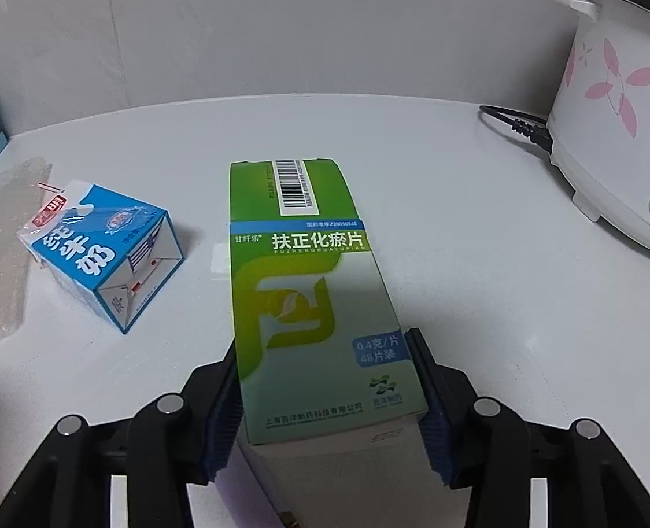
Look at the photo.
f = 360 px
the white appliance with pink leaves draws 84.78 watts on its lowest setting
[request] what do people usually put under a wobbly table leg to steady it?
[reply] a folded piece of paper or card
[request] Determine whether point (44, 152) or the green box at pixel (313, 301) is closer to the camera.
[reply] the green box at pixel (313, 301)
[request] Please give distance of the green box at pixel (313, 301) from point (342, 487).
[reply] approx. 94 mm
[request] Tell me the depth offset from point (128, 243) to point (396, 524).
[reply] approx. -45 mm
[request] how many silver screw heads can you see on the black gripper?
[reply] four
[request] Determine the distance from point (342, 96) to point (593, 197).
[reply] approx. 286 mm
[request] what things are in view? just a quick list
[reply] medicine box, milk carton, white appliance, black cord, gripper, clear plastic wrap
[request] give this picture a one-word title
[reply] grasping
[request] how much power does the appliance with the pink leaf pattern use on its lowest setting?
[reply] it uses 84.78 watts on its lowest setting.
